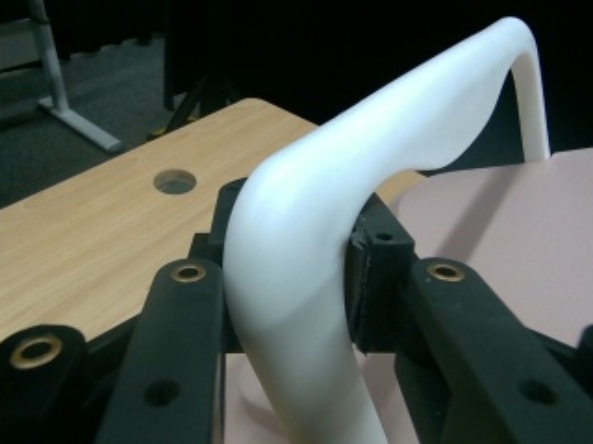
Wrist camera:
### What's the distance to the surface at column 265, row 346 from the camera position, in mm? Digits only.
86

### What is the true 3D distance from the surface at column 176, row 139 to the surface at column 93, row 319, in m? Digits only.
0.285

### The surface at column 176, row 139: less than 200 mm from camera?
no

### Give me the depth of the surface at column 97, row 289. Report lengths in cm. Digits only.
33.5

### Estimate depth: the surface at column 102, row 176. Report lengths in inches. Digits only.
17.5

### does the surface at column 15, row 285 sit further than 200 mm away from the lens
yes

